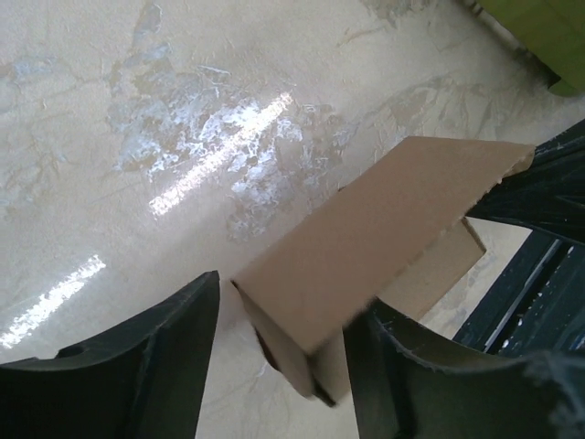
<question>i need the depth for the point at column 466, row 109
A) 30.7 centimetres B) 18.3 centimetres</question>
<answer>A)</answer>
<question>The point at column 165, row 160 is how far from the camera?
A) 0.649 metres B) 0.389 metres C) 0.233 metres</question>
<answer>C)</answer>
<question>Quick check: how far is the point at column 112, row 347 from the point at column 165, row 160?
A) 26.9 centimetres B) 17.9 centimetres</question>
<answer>B)</answer>
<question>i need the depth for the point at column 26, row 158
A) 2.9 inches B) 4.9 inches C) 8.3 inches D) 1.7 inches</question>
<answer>C)</answer>
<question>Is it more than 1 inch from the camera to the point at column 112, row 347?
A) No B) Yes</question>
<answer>B)</answer>
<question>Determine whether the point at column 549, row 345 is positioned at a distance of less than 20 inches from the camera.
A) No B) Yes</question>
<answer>B)</answer>
